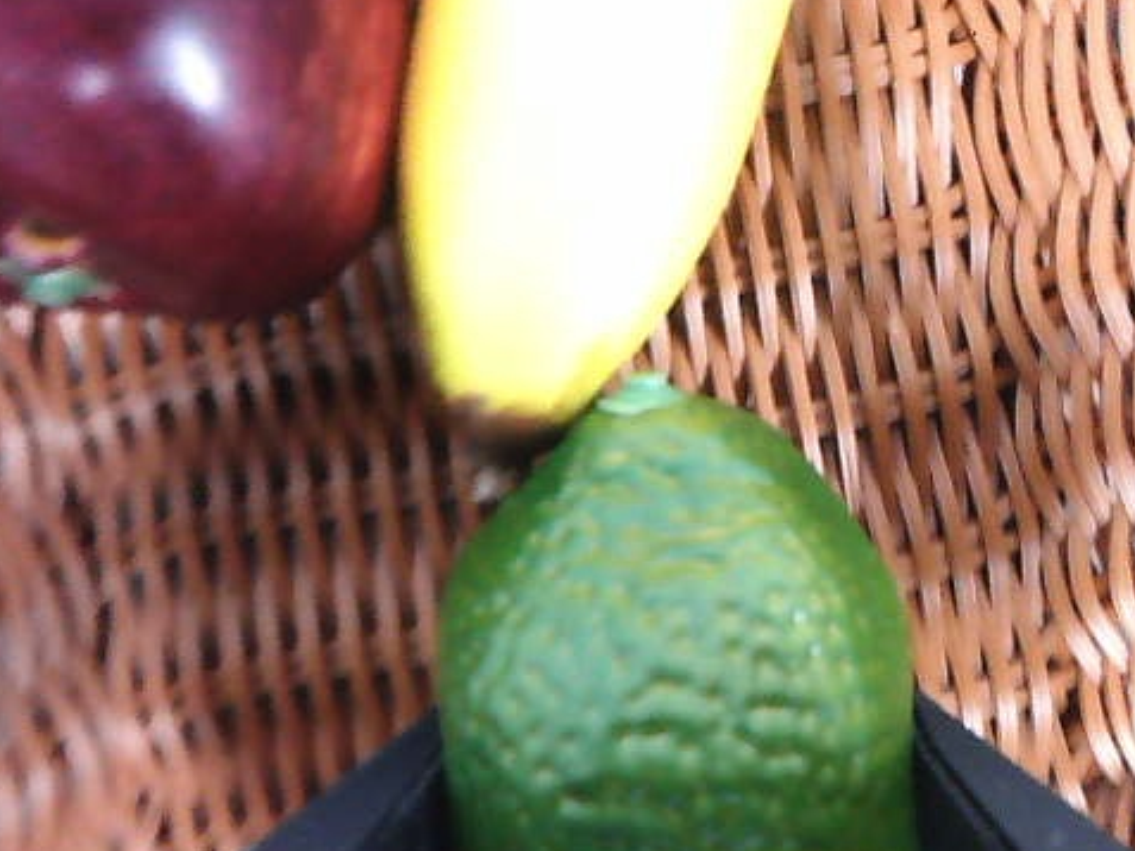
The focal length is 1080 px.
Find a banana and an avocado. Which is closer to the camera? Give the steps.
Banana: pixel (562, 136), depth: about 11.2 cm
Avocado: pixel (684, 728), depth: about 8.7 cm
Comparison: 8.7 < 11.2
Answer: avocado
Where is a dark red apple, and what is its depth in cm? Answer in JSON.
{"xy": [148, 89], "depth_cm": 9.5}
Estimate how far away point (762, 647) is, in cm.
9.0
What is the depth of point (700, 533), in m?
0.096
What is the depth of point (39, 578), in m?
0.146
